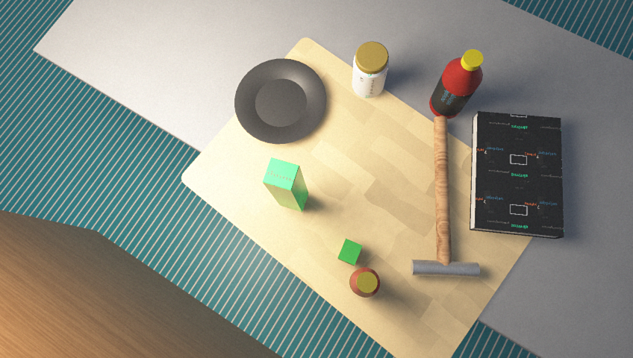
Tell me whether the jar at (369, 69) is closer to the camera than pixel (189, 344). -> yes
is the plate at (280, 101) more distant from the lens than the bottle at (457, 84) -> yes
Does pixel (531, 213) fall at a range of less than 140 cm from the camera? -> yes
